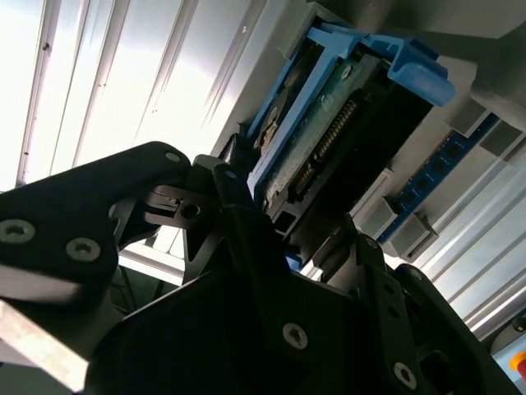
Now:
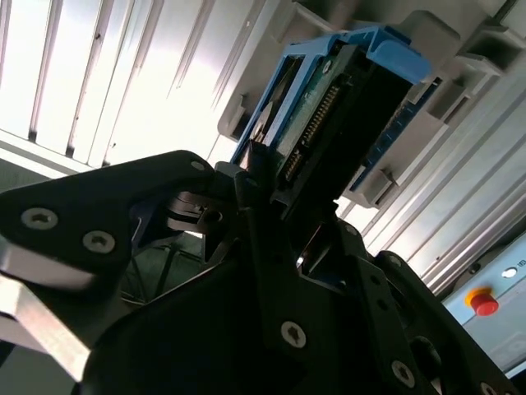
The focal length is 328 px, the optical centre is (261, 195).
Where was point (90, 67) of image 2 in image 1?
[38, 87]
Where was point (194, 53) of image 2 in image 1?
[174, 67]
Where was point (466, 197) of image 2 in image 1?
[515, 241]
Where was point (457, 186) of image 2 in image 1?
[505, 229]
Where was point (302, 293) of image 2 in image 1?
on the gripper
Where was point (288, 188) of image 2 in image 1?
moved
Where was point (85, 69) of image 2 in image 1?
[32, 89]
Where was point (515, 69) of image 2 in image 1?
out of view
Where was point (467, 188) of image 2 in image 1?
[517, 231]
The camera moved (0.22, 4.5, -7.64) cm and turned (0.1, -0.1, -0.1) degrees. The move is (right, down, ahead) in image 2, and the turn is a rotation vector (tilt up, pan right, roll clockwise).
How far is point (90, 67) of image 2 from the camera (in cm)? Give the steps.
In image 1: (38, 87)
Lens distortion: small
Without the rotation = (38, 87) rotated by (-0.1, 0.1, 0.1) degrees = (39, 87)
Shift in x = 39 − 90 = -51 px
Pixels from centre = 39 − 261 = -222 px
Depth = (focal length × move right − pixels from centre × move ahead) / shift = (328 × 0.22 − (-222) × (-7.64)) / (-51) = (72.16 − 1696.08) / (-51) = -1623.92 / (-51) = 31.8 cm
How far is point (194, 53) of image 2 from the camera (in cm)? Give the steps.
In image 1: (174, 67)
Lens distortion: small
Without the rotation = (174, 67) rotated by (-0.1, 0.1, 0.1) degrees = (175, 68)
Shift in x = 175 − 194 = -19 px
Pixels from centre = 175 − 261 = -86 px
Depth = (focal length × move right − pixels from centre × move ahead) / shift = (328 × 0.22 − (-86) × (-7.64)) / (-19) = (72.16 − 657.04) / (-19) = -584.88 / (-19) = 30.8 cm
